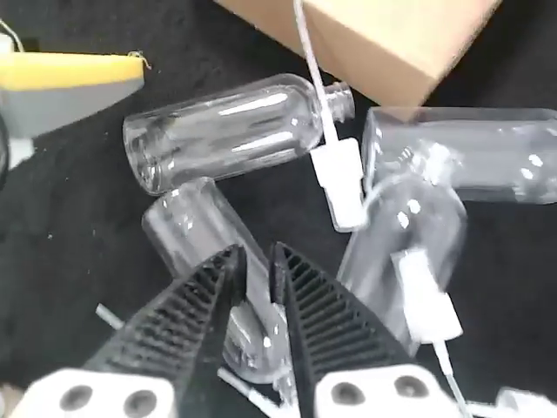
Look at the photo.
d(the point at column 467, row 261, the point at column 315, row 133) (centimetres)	10
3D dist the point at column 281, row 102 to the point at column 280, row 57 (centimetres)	5
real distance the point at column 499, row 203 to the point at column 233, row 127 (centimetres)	14
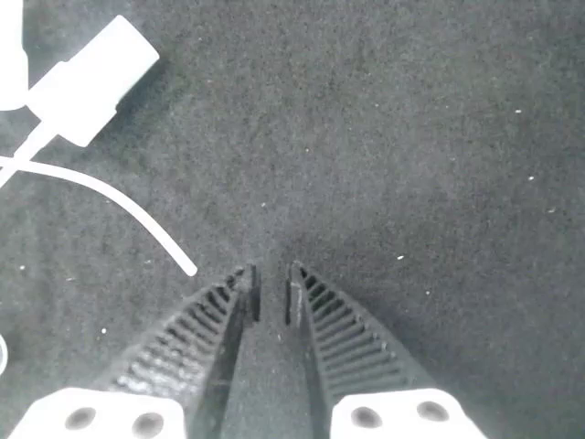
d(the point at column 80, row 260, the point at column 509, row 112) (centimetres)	16
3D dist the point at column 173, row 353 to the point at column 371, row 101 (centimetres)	10
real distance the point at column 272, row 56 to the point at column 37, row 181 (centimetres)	10
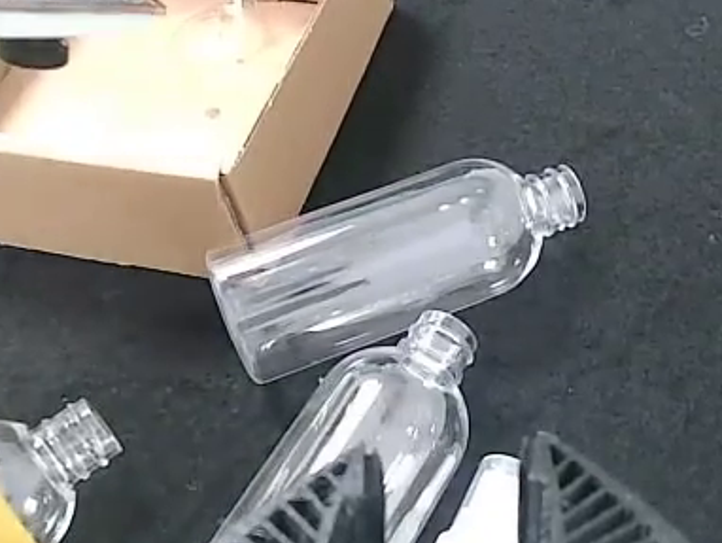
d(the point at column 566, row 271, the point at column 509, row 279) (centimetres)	2
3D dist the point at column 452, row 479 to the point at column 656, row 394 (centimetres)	6
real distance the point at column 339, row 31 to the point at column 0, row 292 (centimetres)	14
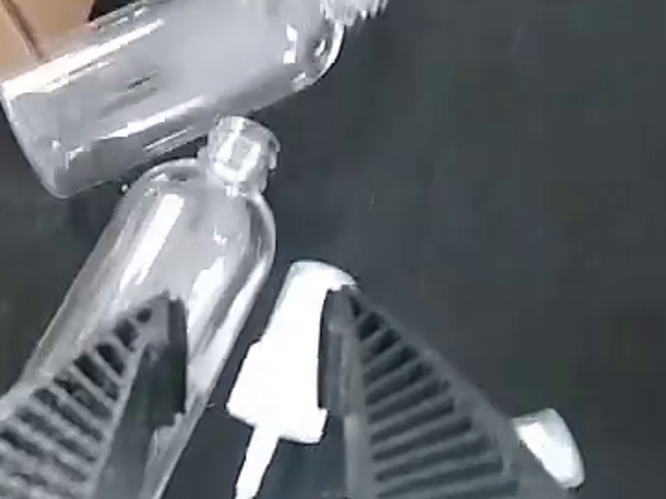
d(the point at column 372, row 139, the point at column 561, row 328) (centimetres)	7
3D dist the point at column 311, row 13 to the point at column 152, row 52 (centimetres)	5
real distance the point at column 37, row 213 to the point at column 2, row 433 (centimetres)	15
